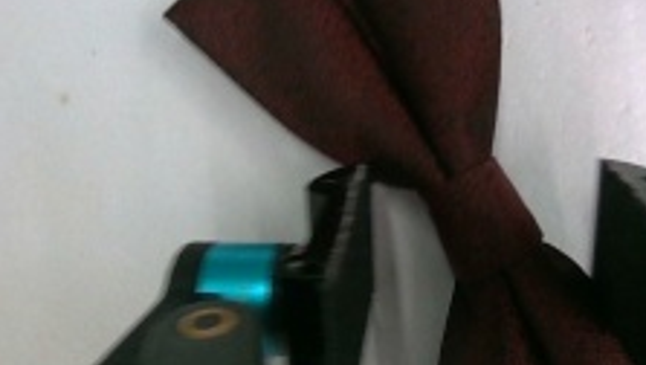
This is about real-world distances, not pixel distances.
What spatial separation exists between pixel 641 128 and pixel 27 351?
119 mm

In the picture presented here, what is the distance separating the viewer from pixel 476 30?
8.9cm

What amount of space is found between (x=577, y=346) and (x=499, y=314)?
1.2 centimetres

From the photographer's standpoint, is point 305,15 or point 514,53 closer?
point 305,15

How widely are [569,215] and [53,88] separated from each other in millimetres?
96

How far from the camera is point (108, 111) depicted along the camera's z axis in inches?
4.62

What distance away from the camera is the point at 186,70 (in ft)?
0.386

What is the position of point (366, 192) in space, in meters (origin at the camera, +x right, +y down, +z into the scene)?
(0.007, 0.001, 0.092)

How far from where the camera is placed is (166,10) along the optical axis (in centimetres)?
11.7

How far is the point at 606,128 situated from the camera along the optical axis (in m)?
0.117

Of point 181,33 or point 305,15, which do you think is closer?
point 305,15

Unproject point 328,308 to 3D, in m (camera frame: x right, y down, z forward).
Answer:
(0.001, 0.014, 0.071)

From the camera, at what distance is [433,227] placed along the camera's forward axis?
104 mm

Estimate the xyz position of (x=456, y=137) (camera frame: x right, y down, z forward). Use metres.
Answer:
(0.019, -0.007, 0.090)

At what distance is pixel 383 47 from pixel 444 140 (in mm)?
16

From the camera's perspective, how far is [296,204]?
11.1 centimetres

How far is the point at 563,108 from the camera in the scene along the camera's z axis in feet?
0.385

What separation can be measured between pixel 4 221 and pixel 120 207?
0.019 m

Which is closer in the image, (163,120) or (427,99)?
(427,99)

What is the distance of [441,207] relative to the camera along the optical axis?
92 millimetres

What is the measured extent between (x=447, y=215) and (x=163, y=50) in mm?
60
